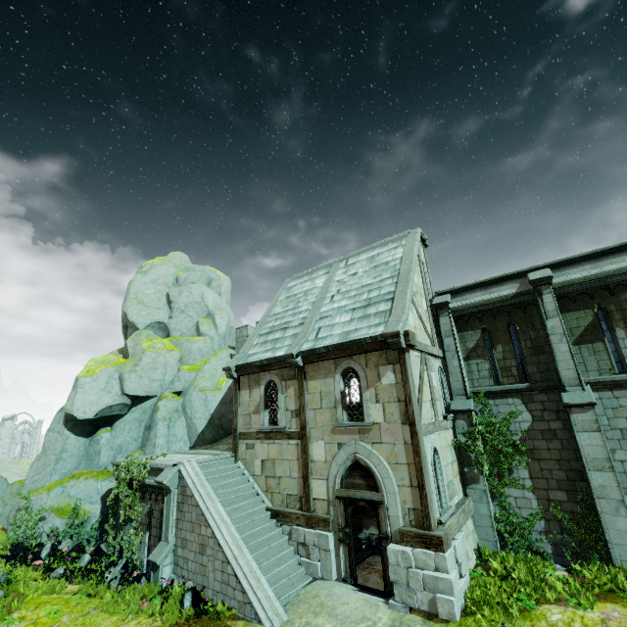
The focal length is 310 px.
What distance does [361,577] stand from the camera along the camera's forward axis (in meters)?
9.97

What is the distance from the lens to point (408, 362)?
33.3 ft

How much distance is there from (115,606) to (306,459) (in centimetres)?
693

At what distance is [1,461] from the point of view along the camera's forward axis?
49781 mm

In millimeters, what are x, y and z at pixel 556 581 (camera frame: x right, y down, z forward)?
(6443, 7091, 8297)

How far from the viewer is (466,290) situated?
45.5ft

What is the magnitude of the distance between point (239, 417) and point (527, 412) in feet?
38.4

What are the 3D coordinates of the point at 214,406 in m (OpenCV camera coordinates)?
(-5.87, 5.46, 18.50)

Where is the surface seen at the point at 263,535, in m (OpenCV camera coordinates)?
(-1.75, 7.69, 10.86)

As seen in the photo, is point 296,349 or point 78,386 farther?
point 78,386

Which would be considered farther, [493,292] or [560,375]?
[493,292]

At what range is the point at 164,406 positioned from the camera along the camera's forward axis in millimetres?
18047

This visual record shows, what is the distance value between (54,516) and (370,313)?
1753cm

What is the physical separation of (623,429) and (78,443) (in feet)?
79.2

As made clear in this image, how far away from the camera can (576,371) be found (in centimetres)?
1087

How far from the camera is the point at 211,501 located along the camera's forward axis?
36.0 feet

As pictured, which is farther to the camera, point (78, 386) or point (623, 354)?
point (78, 386)

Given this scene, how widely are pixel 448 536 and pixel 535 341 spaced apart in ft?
25.6

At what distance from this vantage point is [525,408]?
11.8 m

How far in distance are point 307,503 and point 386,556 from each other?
10.2 ft

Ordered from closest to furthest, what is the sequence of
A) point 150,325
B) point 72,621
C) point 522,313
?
point 72,621, point 522,313, point 150,325

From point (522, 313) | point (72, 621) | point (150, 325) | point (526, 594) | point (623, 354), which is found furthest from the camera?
point (150, 325)

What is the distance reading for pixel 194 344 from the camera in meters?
21.4
